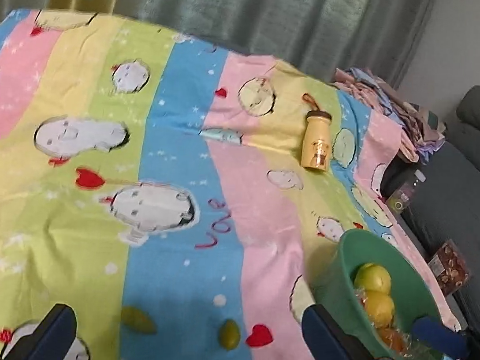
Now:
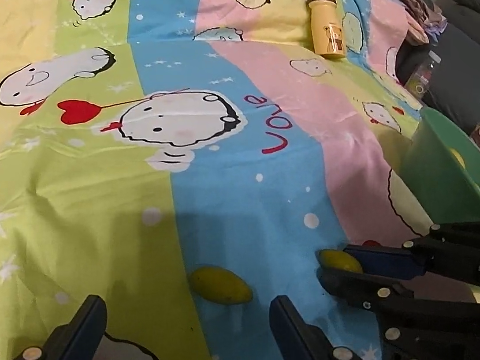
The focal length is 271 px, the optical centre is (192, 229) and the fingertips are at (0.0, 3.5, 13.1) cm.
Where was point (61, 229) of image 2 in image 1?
[56, 257]
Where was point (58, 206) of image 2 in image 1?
[59, 244]
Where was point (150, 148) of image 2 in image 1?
[124, 225]
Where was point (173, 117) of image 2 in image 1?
[148, 206]
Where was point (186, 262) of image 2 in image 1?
[123, 301]
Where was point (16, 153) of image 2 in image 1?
[40, 198]
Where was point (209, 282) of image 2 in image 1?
[133, 317]
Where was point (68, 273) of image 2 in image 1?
[52, 283]
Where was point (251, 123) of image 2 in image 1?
[201, 223]
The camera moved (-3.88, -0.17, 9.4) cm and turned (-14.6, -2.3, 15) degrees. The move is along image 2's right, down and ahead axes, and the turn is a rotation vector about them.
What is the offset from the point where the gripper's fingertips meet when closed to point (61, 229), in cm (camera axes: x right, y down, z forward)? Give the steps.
Same point in image 1: (56, 257)
Lens distortion: too large to triangulate
Depth ≈ 13.8 cm
Right of the camera ≈ -7.3 cm
Down from the camera ≈ 0.0 cm
Offset = (right, down, depth) - fingertips = (-7.3, 0.0, 13.8) - (0.0, 3.5, 13.1) = (-7.3, -3.5, 0.7) cm
Would the fingertips close on that exact spot? no
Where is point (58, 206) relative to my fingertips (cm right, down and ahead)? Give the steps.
Same point in image 1: (59, 244)
Lens distortion: too large to triangulate
Depth ≈ 14.2 cm
Right of the camera ≈ -7.7 cm
Down from the camera ≈ -1.3 cm
Offset = (right, down, depth) - fingertips = (-7.7, -1.3, 14.2) - (0.0, 3.5, 13.1) = (-7.7, -4.8, 1.1) cm
Would the fingertips close on that exact spot? no
